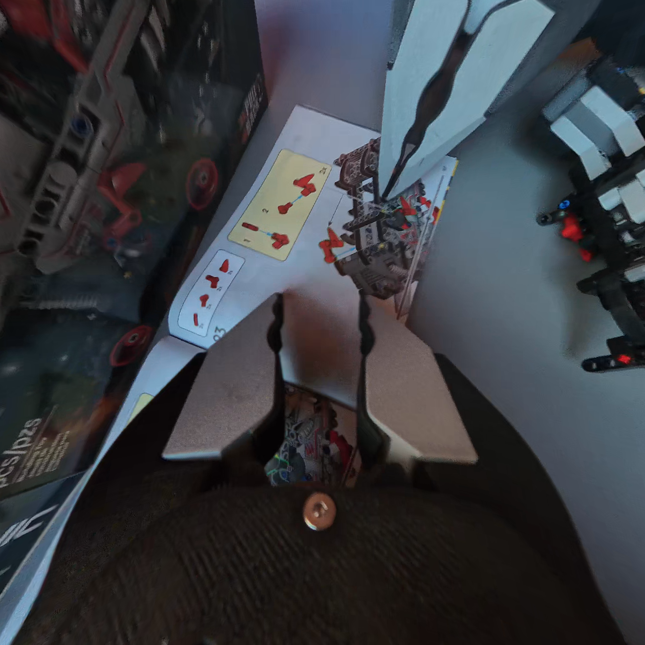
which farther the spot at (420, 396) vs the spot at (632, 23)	The spot at (632, 23)
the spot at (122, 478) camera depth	58 mm
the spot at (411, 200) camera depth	190 mm
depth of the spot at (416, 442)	65 mm
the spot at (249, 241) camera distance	172 mm
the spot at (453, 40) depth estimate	132 mm
